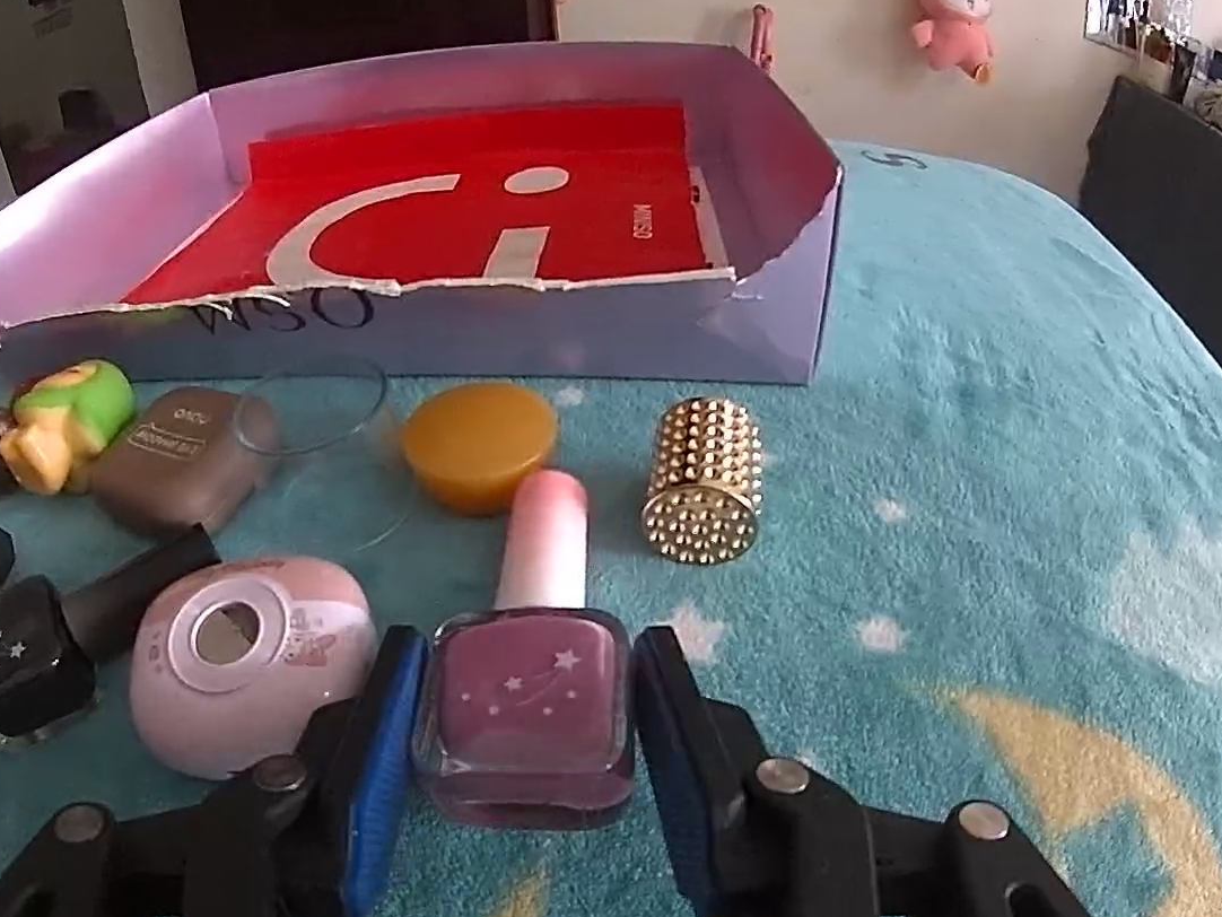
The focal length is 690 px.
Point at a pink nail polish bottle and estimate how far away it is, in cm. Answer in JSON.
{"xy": [526, 704], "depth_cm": 10.1}
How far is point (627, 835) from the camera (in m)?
0.11
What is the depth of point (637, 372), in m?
0.20
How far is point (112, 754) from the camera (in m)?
0.12
